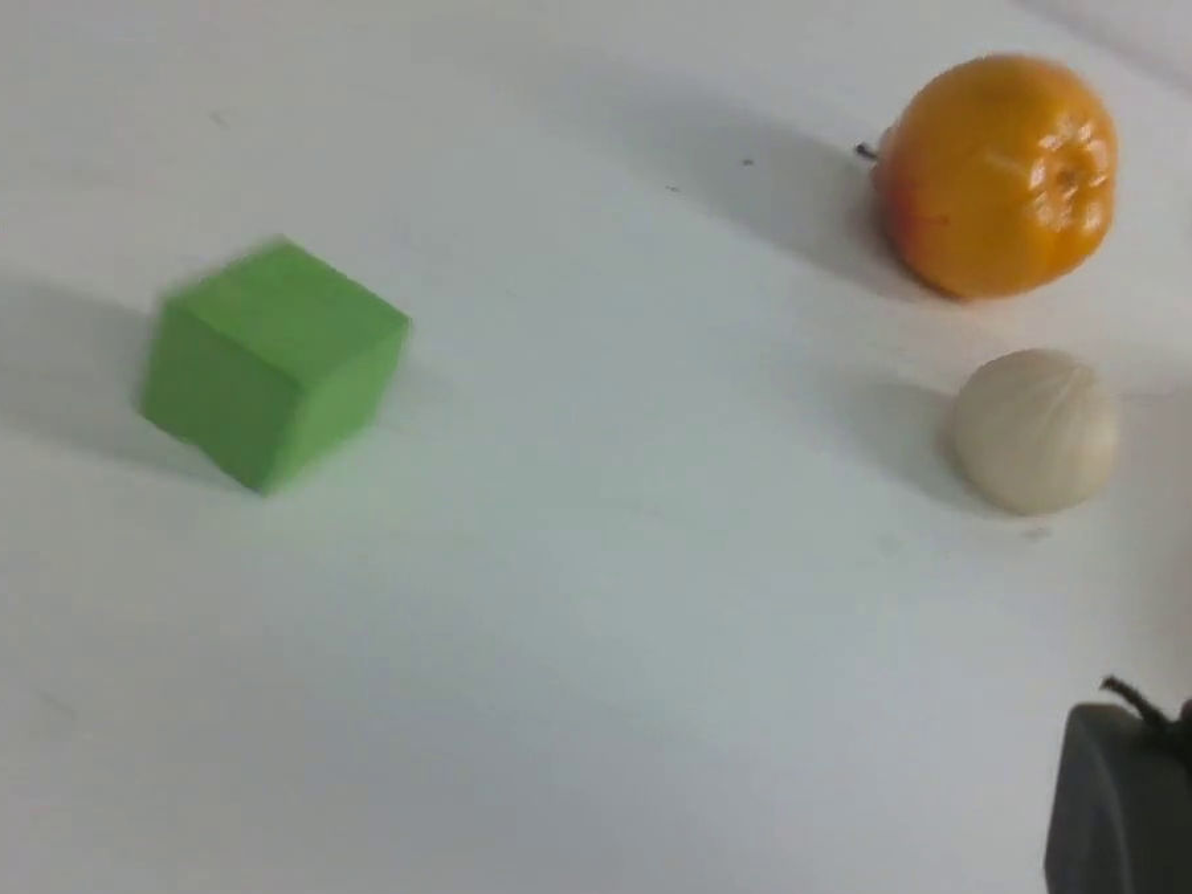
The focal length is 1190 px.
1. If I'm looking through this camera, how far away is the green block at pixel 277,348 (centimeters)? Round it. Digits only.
22
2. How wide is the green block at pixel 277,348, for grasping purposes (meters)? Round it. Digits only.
0.05
